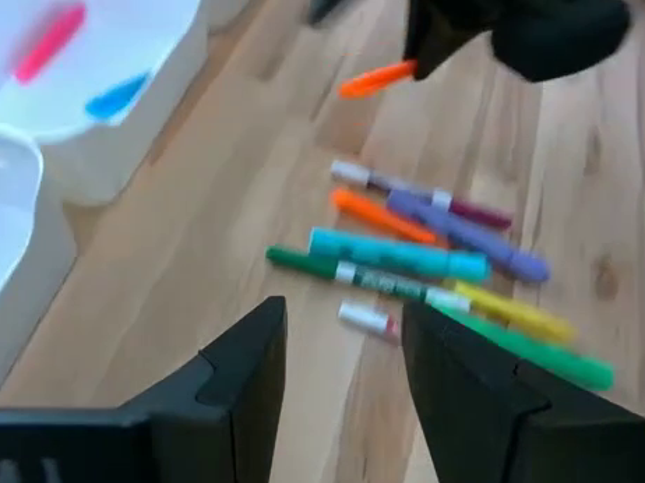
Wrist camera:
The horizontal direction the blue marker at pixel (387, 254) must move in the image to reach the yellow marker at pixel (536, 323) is right.
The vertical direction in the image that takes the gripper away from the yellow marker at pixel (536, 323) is up.
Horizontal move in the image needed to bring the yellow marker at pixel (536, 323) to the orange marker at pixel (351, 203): left.
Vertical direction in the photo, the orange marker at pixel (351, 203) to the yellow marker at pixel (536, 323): down.
